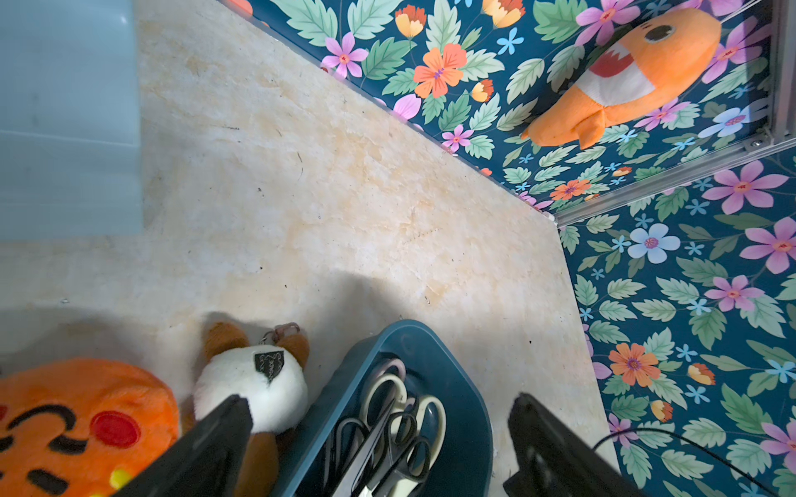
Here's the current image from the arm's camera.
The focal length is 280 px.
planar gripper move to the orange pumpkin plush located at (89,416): Left: 13 cm; down: 3 cm.
